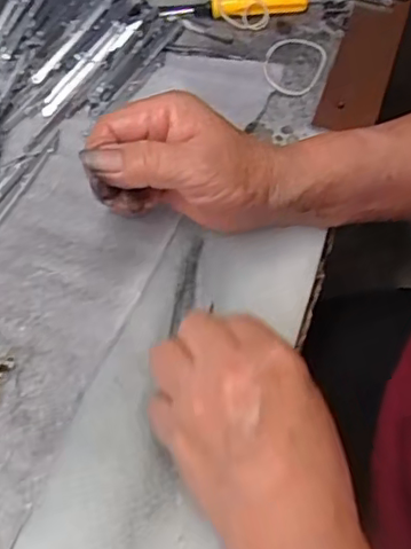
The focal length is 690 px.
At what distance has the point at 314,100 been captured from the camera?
438 mm

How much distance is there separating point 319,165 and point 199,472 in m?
0.159

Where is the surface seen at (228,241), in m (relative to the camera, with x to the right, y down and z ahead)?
(0.013, -0.019, 0.389)

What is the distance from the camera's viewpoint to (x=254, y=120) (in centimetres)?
42.7

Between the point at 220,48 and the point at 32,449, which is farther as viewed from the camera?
the point at 220,48

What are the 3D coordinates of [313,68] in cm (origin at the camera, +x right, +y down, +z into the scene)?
(7.3, -13.8, 44.8)

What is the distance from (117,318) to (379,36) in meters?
0.267

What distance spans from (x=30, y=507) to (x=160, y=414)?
78 millimetres

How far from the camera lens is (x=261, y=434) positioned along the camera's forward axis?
0.280 metres

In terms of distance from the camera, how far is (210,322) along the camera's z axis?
31.8cm

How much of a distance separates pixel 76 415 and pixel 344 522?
0.142 meters

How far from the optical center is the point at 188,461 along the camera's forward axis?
0.296 meters

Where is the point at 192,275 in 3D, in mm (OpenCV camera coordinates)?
(-7, 0, 381)

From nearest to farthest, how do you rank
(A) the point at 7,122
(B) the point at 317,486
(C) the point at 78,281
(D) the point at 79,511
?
(B) the point at 317,486 → (D) the point at 79,511 → (C) the point at 78,281 → (A) the point at 7,122

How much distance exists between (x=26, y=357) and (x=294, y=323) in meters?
0.144

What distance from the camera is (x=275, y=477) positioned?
27.7 cm

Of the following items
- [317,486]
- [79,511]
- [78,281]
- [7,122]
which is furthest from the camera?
[7,122]

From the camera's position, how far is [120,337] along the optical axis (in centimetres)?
36.6

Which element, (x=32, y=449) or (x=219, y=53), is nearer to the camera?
(x=32, y=449)

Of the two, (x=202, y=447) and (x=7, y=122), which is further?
(x=7, y=122)

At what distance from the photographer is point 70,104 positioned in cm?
43.4

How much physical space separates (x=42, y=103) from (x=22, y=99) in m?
0.014

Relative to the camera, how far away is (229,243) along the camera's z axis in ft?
1.276
